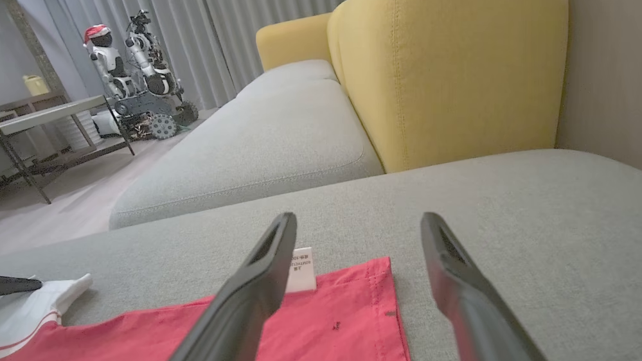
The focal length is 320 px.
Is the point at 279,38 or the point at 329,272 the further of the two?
the point at 279,38

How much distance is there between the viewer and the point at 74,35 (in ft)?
11.320

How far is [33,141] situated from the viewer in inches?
104.24

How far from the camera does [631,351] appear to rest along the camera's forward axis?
0.505 feet

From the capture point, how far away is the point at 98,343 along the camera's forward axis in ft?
0.832

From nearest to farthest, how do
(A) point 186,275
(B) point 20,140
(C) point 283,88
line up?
(A) point 186,275 < (C) point 283,88 < (B) point 20,140

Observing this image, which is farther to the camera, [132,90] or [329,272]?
[132,90]

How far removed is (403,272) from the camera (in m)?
0.248

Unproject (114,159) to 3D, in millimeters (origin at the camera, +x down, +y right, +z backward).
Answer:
(-152, -1537, -2537)

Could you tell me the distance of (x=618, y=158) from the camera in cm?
42.7

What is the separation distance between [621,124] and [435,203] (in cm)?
34.1

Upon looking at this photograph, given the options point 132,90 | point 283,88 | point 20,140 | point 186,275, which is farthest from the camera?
point 132,90

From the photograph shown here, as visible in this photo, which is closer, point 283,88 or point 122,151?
point 283,88

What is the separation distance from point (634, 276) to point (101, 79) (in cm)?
439.0

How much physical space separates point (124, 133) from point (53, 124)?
36.92 inches

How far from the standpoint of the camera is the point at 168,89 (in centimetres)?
284.4

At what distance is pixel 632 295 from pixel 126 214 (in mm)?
741

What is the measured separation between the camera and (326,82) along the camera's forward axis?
1.413 metres

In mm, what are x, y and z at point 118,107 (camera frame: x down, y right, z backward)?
(-629, -1747, -2954)

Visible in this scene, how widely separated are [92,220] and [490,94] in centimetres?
171.0

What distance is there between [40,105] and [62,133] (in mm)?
438

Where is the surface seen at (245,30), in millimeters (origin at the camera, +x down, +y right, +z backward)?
(-1547, -771, -3441)

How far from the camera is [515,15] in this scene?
0.448 m
